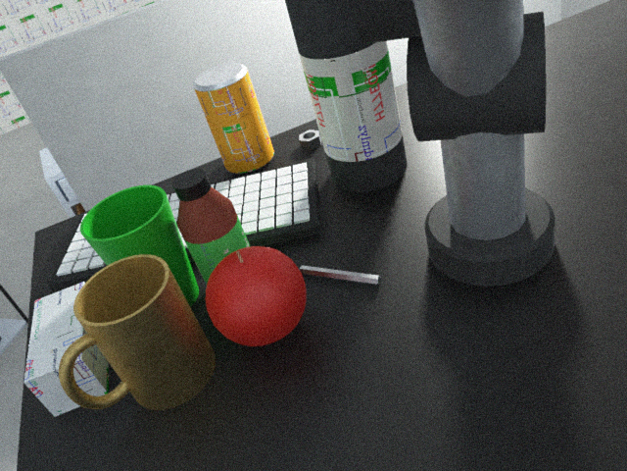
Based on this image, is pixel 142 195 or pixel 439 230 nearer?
pixel 439 230

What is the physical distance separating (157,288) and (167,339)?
0.06m

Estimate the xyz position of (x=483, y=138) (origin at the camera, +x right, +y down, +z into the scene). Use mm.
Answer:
(123, -70, 413)

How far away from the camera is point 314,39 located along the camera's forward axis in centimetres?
52.9

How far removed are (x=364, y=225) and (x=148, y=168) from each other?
669 millimetres

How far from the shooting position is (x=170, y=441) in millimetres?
437

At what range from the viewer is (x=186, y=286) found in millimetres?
538

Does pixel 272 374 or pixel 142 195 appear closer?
pixel 272 374

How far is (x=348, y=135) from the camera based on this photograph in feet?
1.92

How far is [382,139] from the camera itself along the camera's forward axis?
594 millimetres

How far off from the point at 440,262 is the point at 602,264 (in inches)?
5.11

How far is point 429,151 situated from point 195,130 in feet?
1.95

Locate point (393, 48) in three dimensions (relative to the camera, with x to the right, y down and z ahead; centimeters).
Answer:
(16.3, -38.1, 117.0)

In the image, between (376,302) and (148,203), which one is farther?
(148,203)

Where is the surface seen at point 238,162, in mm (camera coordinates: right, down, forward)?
(-92, -90, 706)

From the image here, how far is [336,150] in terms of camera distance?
607mm

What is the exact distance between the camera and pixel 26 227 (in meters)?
2.48

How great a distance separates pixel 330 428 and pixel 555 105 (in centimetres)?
47.4

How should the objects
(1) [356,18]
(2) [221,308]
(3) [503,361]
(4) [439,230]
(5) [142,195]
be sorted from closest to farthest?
(1) [356,18], (3) [503,361], (2) [221,308], (4) [439,230], (5) [142,195]

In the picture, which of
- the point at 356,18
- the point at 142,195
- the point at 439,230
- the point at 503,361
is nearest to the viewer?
the point at 356,18

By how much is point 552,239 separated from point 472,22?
8.74 inches

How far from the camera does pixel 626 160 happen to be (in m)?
0.56

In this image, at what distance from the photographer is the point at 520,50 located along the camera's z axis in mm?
370
